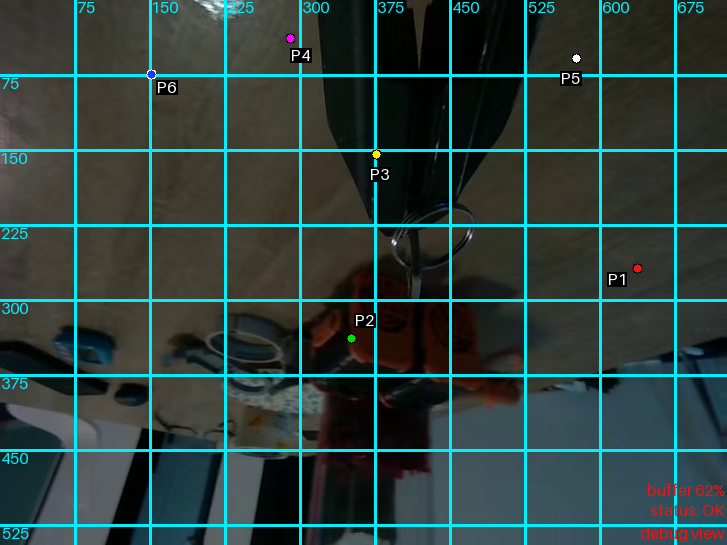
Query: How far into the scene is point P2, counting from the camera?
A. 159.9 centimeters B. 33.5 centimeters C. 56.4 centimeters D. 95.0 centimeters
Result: B.
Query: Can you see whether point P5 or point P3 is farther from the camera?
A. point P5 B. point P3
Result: A.
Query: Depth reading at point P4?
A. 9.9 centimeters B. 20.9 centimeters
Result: B.
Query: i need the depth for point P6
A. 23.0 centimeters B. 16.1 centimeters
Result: A.
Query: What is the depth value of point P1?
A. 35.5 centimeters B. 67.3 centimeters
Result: A.
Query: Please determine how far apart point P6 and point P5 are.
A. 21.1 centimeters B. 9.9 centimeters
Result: A.
